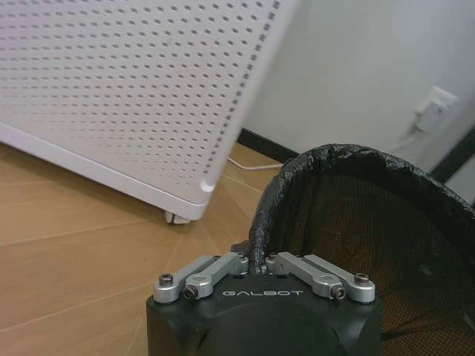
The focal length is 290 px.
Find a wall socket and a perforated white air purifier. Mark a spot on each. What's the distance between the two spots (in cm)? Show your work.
Wall socket: pixel (433, 109), depth: about 85.7 cm
Perforated white air purifier: pixel (129, 93), depth: about 48.5 cm
Difference across the image: about 76.0 cm
Depth difference = 85.7 - 48.5 = 37.2 cm
Distance = sqrt(difference across the image^2 + depth difference^2) = sqrt(76.0^2 + 37.2^2) = 84.6 cm
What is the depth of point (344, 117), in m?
0.924
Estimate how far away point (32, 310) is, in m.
0.384
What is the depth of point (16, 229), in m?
0.464
